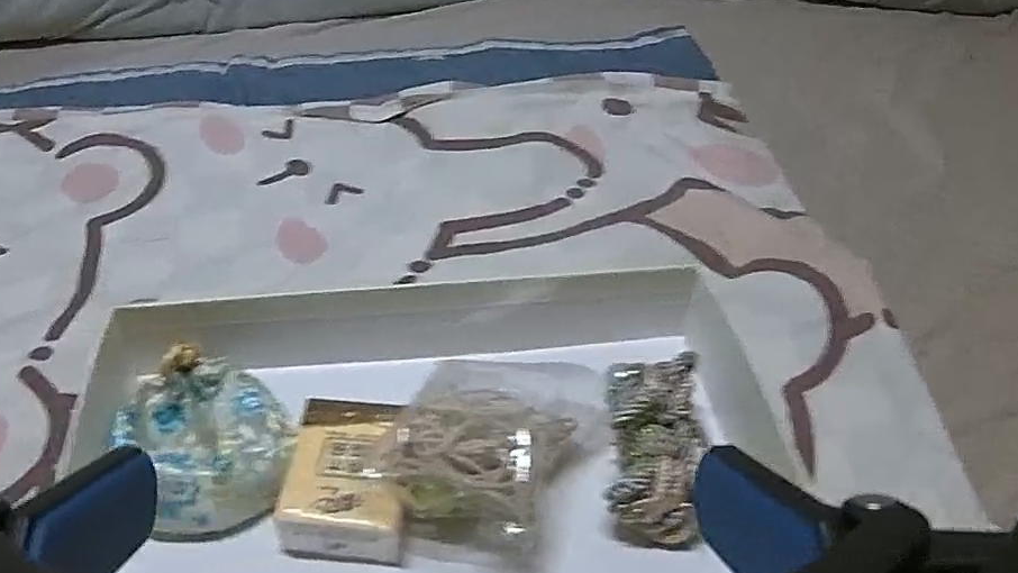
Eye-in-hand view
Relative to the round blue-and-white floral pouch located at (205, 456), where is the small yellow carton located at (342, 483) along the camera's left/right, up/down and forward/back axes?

right 0.065m / down 0.008m / back 0.009m

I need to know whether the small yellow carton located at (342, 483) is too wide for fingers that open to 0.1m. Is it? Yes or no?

no

